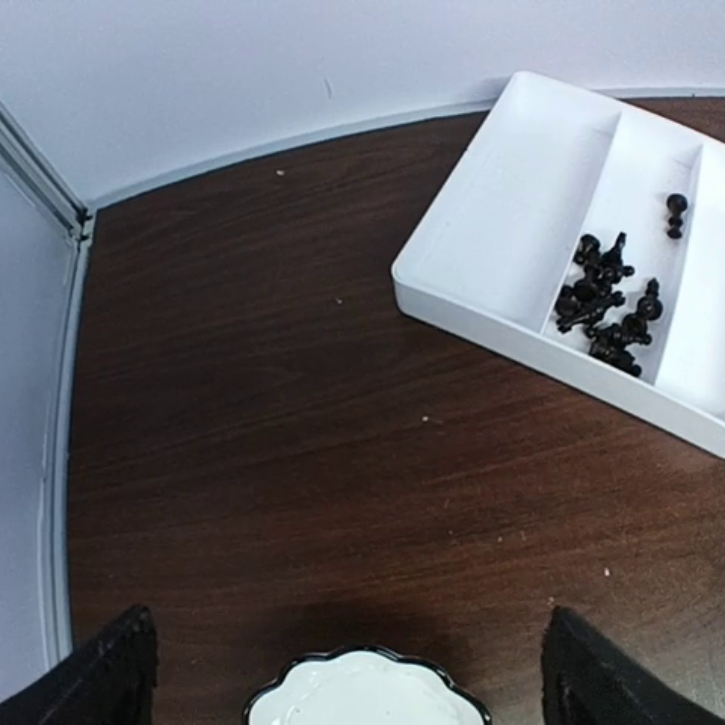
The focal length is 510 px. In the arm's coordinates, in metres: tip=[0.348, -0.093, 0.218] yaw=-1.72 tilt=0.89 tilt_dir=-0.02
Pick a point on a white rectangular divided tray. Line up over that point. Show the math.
White rectangular divided tray: pixel (565, 162)
Spot straight below the gripper: (404, 619)
Error right in the picture ≈ 0.161 m
Error up in the picture ≈ 0.349 m
Picture right, in the arm's axes = (cos(yaw), sin(yaw)) = (cos(-1.72), sin(-1.72)) = (-0.149, -0.989)
Picture up, in the arm's axes = (-sin(yaw), cos(yaw)) = (0.989, -0.149)
Move = error right · picture right + error up · picture up = 0.161 · (-0.149, -0.989) + 0.349 · (0.989, -0.149) = (0.321, -0.211) m
Goal = tip + move = (0.348, -0.093) + (0.321, -0.211) = (0.669, -0.304) m
Length of the move = √(0.321² + (-0.211)²) = 0.384 m
Already lined up (within 0.02 m)? 0.384 ≥ 0.02, so no
